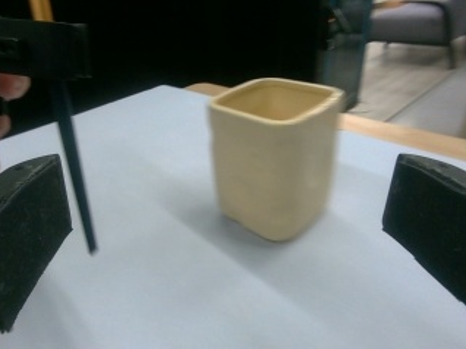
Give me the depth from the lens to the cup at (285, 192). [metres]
0.233
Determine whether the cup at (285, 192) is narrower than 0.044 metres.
No
